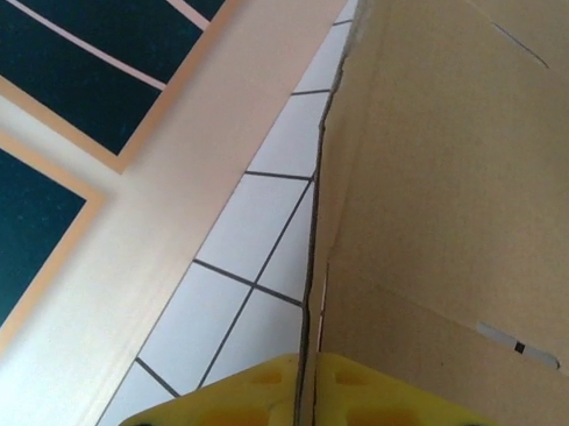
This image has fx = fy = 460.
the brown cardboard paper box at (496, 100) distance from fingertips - 14.2 centimeters
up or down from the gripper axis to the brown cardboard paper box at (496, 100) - up
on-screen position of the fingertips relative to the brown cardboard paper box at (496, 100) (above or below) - below
